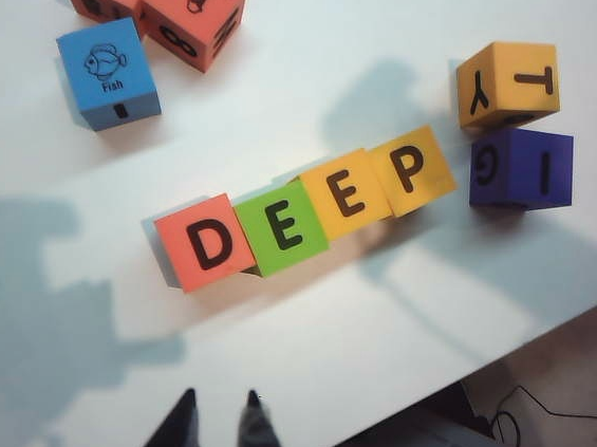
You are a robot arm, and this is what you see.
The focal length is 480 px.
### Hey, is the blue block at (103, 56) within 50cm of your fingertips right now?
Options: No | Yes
Yes

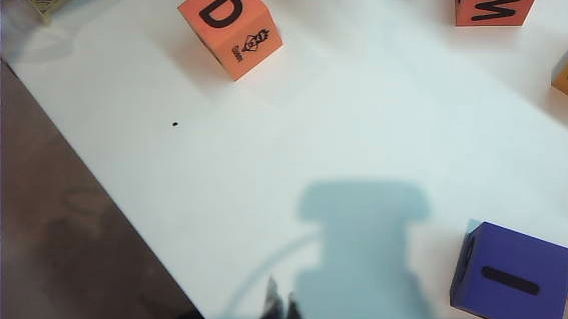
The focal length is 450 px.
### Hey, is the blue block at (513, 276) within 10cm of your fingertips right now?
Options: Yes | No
No

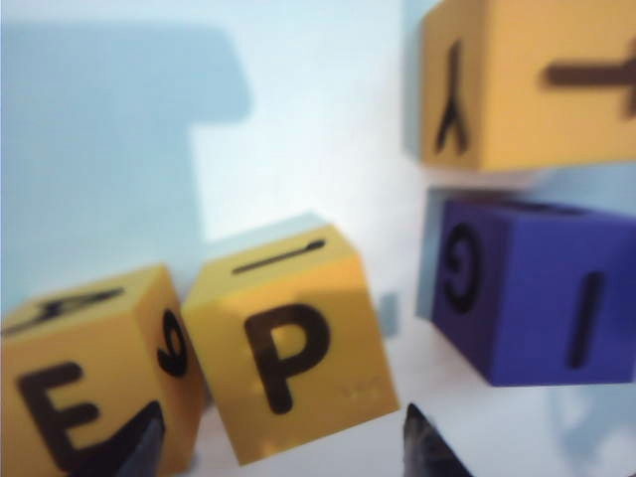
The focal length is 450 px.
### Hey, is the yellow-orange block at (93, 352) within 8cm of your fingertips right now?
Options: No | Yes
Yes

